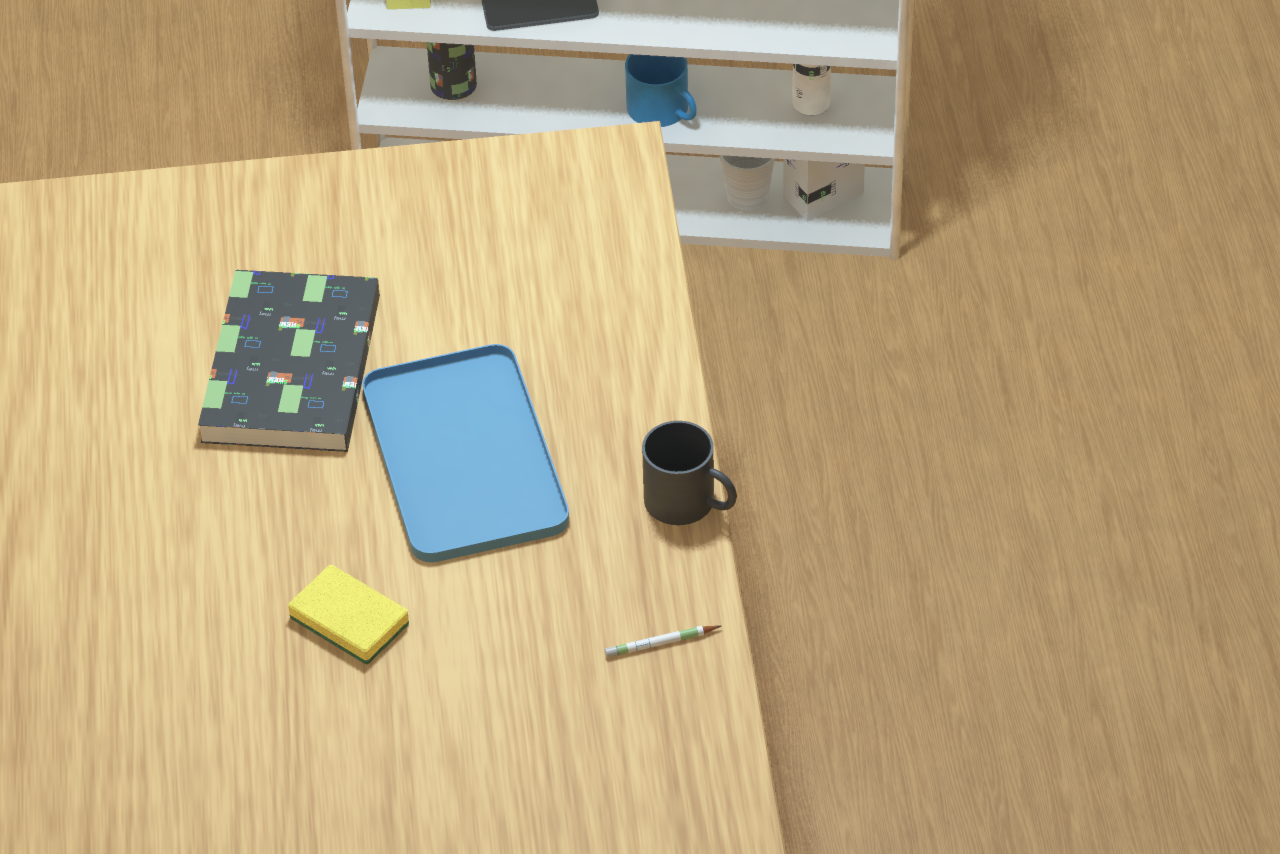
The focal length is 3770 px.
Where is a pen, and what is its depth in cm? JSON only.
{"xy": [658, 640], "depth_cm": 407.8}
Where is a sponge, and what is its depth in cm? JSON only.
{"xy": [348, 614], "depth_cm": 409.3}
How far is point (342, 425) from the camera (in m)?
4.272
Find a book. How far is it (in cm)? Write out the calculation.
Location: (290, 361)
Edge pixels: (217, 345), (363, 375)
Apparent size = sqrt((363 - 217)**2 + (375 - 345)**2) = 149 px
True size ~ 17.8 cm
Depth = focal length * true size / apparent size = 3770 * 17.8 / 149 = 450.4 cm
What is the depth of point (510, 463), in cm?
426.4
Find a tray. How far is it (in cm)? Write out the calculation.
Location: (465, 453)
Edge pixels: (388, 476), (540, 429)
Apparent size = sqrt((540 - 388)**2 + (476 - 429)**2) = 159 px
True size ~ 18.3 cm
Depth = focal length * true size / apparent size = 3770 * 18.3 / 159 = 433.9 cm
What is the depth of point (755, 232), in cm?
539.3
